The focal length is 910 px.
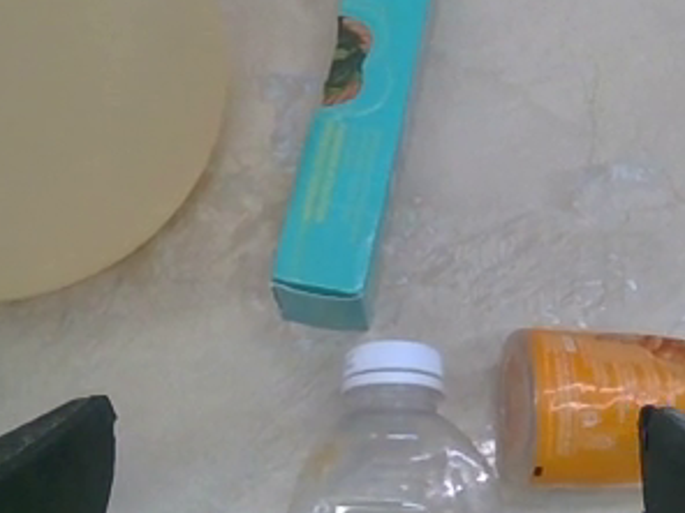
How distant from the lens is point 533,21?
1.514 ft

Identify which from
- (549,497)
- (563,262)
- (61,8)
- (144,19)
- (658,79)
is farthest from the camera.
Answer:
(658,79)

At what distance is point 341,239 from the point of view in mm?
373

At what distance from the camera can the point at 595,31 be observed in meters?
0.456

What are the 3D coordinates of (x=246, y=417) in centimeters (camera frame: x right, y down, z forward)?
(-4.2, 7.0, 39.9)

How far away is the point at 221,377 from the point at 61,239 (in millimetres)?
92

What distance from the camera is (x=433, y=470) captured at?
1.039 feet

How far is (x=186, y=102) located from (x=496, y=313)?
163mm

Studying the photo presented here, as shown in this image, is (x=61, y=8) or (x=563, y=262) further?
(x=563, y=262)

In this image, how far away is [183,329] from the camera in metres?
0.416

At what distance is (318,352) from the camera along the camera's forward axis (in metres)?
0.407

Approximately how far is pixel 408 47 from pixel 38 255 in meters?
0.180

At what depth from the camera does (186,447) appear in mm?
397

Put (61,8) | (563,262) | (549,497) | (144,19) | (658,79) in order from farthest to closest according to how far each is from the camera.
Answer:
(658,79)
(563,262)
(549,497)
(144,19)
(61,8)

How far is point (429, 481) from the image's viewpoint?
314 mm

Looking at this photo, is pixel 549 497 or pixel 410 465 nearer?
pixel 410 465

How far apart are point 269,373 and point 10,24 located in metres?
0.197

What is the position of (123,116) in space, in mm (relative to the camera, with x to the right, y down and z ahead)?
(-79, -51, 337)

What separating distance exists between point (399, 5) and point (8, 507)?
13.38 inches

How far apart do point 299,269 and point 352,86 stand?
0.289 ft

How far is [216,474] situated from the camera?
1.283ft

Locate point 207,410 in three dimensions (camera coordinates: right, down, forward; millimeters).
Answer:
(-59, 68, 402)

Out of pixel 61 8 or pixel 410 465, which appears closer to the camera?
pixel 61 8
